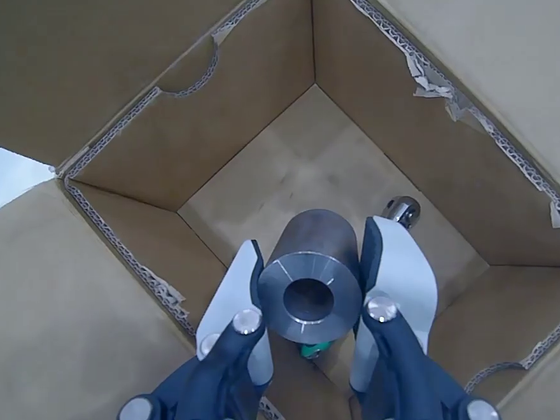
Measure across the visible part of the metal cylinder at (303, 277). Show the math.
Actual size ~ 3.6 cm
Edge pixels: (258, 283), (358, 271)
Size in the image = sqrt((358 - 258)**2 + (283 - 271)**2) = 101 px
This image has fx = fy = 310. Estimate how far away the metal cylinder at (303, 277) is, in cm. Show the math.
Depth = focal length * actual size / size in the image = 310 * 3.6 / 101 = 11.0 cm
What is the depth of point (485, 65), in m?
0.18
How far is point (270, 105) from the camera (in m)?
0.32
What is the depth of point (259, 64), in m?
0.25
